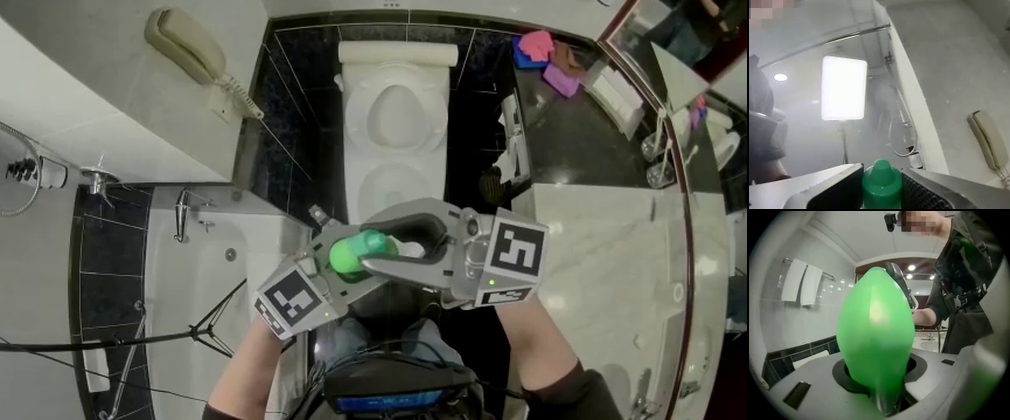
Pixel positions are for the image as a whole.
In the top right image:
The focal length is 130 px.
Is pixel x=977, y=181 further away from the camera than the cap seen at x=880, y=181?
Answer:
yes
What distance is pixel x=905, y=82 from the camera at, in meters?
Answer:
approximately 0.808 m
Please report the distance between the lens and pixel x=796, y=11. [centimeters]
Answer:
approximately 68.1 cm
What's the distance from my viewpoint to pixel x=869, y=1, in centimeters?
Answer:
approximately 75.2 cm
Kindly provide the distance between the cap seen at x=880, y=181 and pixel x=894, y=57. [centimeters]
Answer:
approximately 92.6 cm
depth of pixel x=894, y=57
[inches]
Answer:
approximately 36.5 in
